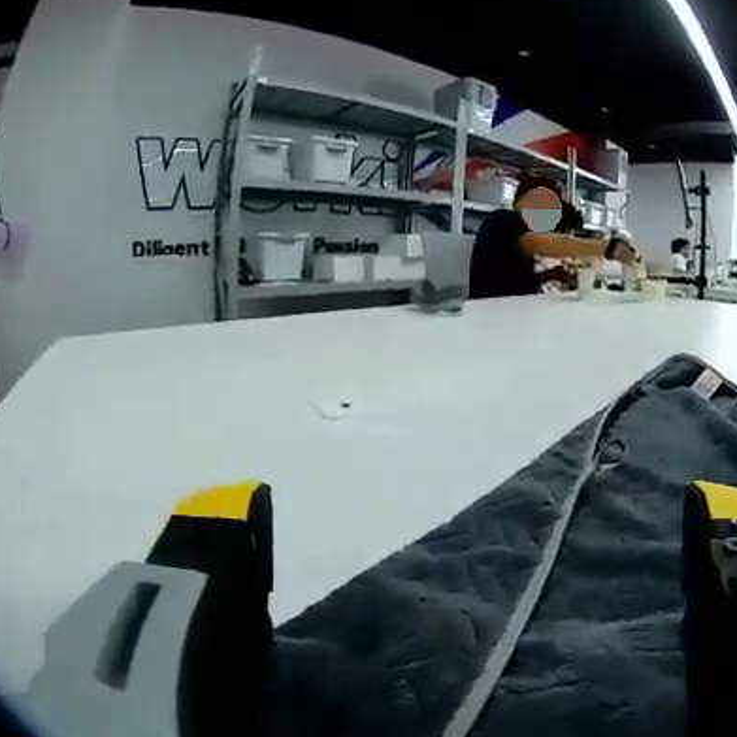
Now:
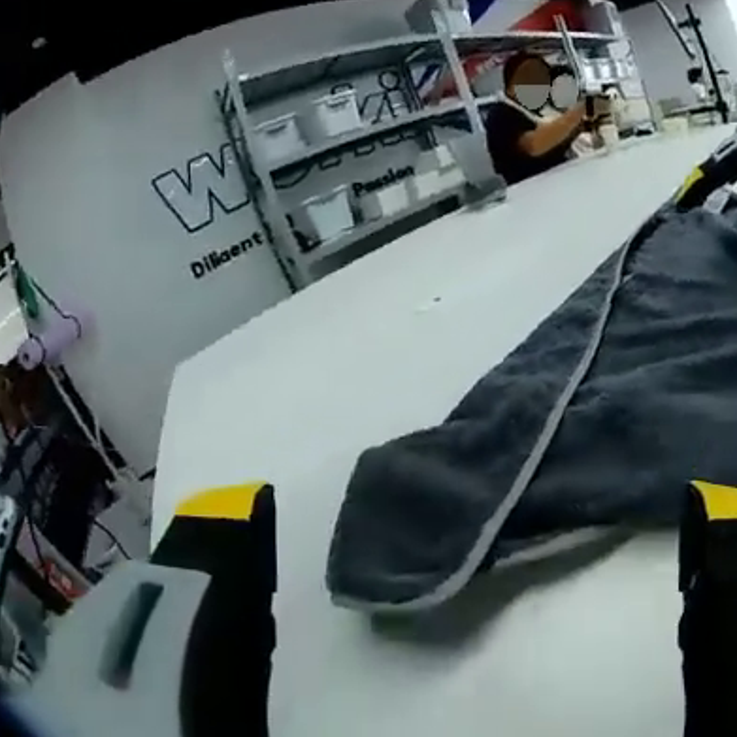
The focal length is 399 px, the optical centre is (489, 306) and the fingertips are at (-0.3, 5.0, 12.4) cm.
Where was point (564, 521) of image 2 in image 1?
out of view
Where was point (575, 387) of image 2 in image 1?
[517, 637]
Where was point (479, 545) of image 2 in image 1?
out of view
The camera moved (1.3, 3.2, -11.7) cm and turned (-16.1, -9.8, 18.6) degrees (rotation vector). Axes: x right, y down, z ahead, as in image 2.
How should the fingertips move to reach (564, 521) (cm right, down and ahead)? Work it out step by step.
Same point in image 1: out of view, so can't triangulate
Depth: about 17.3 cm
Right of the camera: about 3.7 cm
Down from the camera: about 10.6 cm
Offset = (right, down, depth) - fingertips = (3.7, 10.6, 17.3) - (-0.3, 5.0, 12.4) = (4.0, 5.6, 4.9) cm
Between the fingers? no
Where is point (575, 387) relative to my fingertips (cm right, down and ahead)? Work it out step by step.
Same point in image 1: (517, 637)
Lens distortion: too large to triangulate
Depth: about 26.8 cm
Right of the camera: about 6.0 cm
Down from the camera: about 5.6 cm
Offset = (right, down, depth) - fingertips = (6.0, 5.6, 26.8) - (-0.3, 5.0, 12.4) = (6.3, 0.6, 14.4) cm
Between the fingers? no
